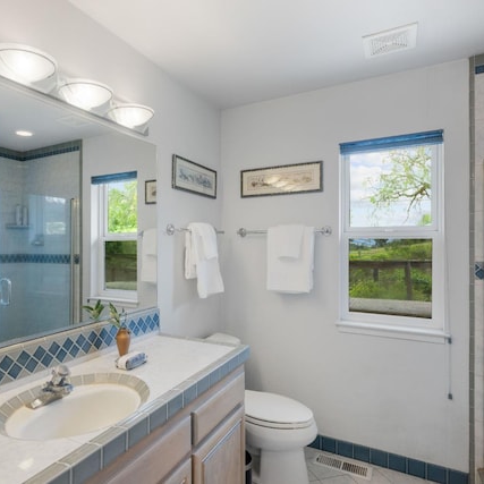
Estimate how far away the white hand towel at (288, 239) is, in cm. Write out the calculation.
Endpoints: (267, 241), (303, 241)
Actual size ≈ 23.9 cm
Size in pixels = 303 - 267 = 36 px
Focal length ≈ 360 px
Depth = focal length * actual size / size in pixels = 360 * 23.9 / 36 = 239.0 cm
